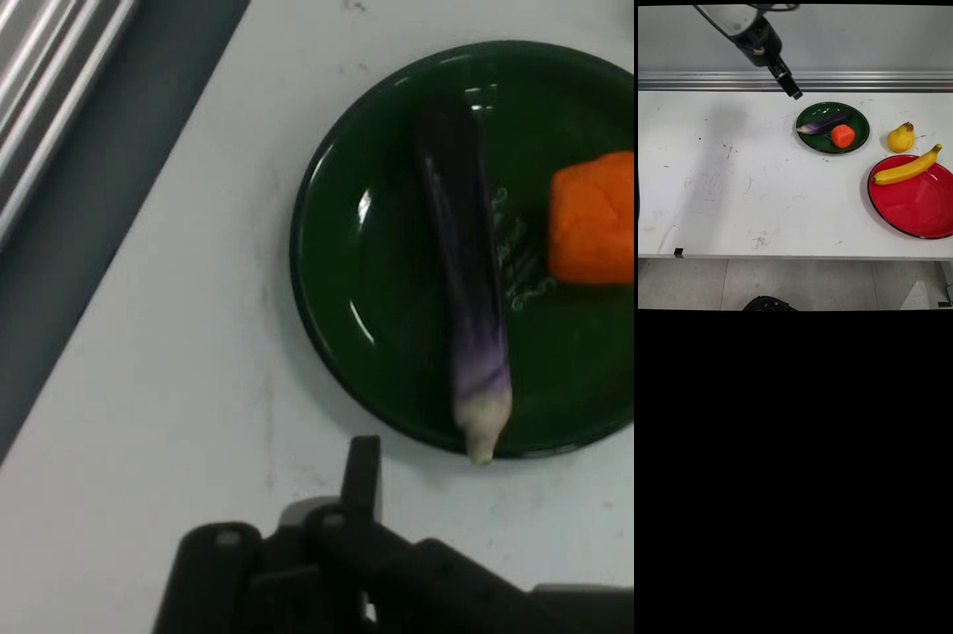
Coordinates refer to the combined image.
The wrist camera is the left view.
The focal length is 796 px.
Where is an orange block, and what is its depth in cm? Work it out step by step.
Position in the image: (600, 218)
Edge pixels: (597, 158), (602, 283)
Size in pixels = sqrt((602 - 597)^2 + (283 - 158)^2) = 125 px
Real size ≈ 6.1 cm
Depth = focal length * real size / size in pixels = 796 * 6.1 / 125 = 38.8 cm
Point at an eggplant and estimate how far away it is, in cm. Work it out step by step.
Position in the image: (465, 285)
Edge pixels: (445, 284), (499, 276)
Size in pixels = sqrt((499 - 445)^2 + (284 - 276)^2) = 55 px
Real size ≈ 2.6 cm
Depth = focal length * real size / size in pixels = 796 * 2.6 / 55 = 37.6 cm
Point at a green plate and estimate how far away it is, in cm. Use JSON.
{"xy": [383, 223], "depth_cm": 43.5}
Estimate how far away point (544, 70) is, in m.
0.44
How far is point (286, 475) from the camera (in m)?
0.41
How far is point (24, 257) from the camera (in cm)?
46.2
